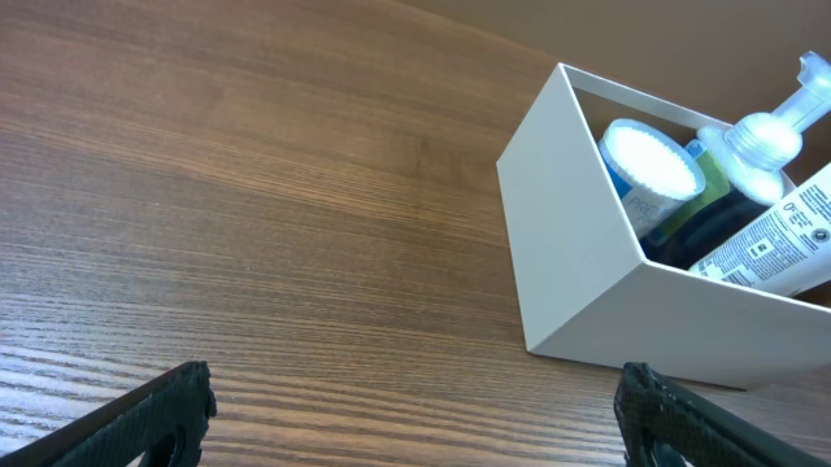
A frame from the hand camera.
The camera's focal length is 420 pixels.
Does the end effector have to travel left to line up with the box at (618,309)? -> No.
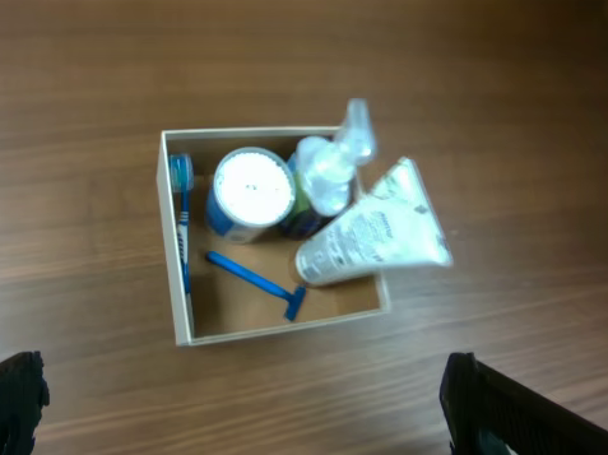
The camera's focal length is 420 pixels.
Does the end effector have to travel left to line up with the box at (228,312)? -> Yes.
